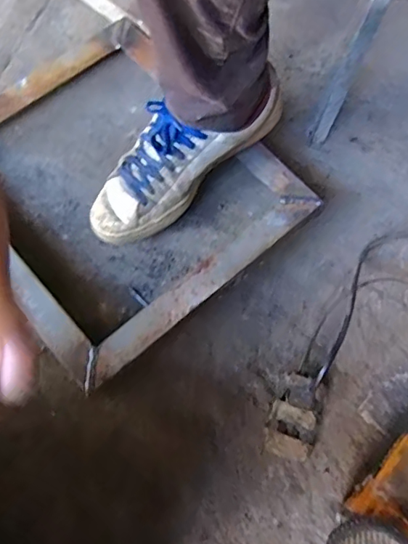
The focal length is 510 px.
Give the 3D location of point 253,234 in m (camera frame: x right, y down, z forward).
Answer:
(0.059, -0.045, 0.623)

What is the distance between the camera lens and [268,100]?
1.988ft

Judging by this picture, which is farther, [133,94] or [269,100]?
[133,94]

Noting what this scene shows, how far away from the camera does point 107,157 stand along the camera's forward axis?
0.71m

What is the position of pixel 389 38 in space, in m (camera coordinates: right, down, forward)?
(0.265, -0.333, 0.753)

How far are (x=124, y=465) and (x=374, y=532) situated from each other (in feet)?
0.85

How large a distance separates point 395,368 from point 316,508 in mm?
187

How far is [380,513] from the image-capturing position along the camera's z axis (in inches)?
18.94

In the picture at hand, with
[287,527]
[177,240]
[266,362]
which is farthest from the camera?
[177,240]

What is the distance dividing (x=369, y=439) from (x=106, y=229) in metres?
0.40

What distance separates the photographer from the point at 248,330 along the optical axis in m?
0.62

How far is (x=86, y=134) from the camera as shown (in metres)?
0.72

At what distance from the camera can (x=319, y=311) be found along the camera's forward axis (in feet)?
2.05

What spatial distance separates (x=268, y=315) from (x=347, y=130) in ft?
0.97

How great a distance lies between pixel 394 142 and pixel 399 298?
23.2 centimetres

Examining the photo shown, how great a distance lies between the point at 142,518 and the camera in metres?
0.52

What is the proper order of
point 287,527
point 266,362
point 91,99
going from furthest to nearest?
point 91,99 > point 266,362 > point 287,527

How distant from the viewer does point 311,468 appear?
22.03 inches

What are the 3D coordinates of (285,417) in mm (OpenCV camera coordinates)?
(90, 160, 554)

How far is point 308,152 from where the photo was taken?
0.72 m

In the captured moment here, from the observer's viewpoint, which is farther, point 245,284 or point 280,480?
point 245,284

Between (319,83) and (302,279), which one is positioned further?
(319,83)

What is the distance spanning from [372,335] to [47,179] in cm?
46.8
